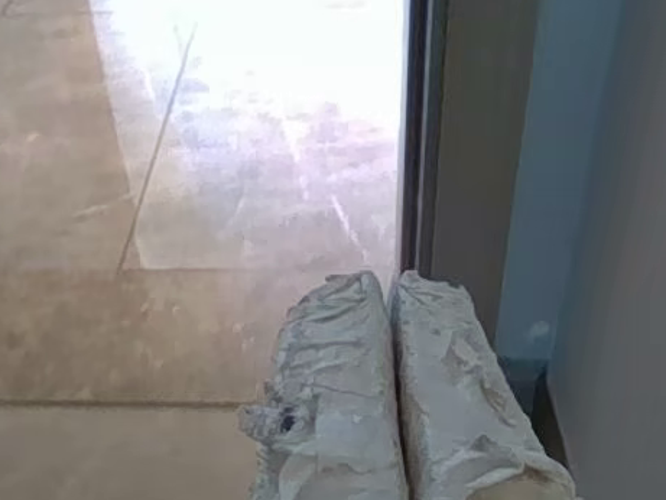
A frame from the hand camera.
<question>So how far away from us is point [448, 255] in this picture?</question>
<answer>3.0 ft</answer>
<question>what depth is point [382, 213] at</question>
<answer>4.5 ft</answer>
<question>Measure how far point [448, 255] and point [392, 72] are from each other.</question>
<answer>2.8 ft</answer>
<question>Report the depth value at point [241, 126].</question>
<answer>5.2 ft</answer>
<question>Check: point [577, 432] nearer than 4 ft to camera? (Y/N)</question>
<answer>Y</answer>
